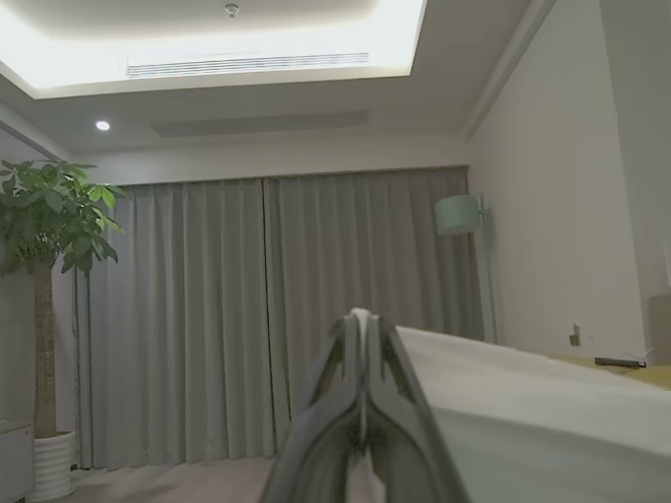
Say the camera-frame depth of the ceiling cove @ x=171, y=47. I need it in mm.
2837 mm

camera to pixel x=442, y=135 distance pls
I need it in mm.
3686 mm

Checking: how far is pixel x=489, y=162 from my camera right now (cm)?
316.9 cm

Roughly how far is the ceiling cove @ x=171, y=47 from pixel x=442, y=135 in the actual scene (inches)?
76.5 in

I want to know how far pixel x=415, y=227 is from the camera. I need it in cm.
360.2 cm

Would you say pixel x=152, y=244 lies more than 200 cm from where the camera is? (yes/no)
Yes

